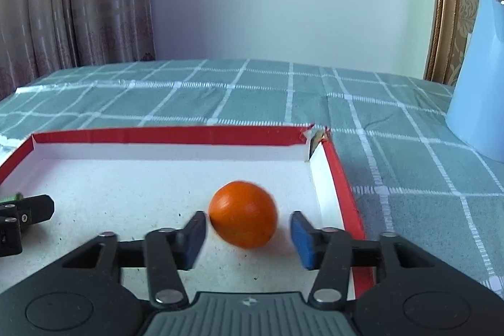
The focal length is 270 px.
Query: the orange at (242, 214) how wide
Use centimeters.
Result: ~3.8cm
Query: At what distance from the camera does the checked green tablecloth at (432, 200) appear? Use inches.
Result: ~8.1in
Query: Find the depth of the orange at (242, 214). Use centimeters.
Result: ~13.0cm
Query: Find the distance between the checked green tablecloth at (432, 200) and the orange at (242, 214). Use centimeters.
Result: ~18.8cm
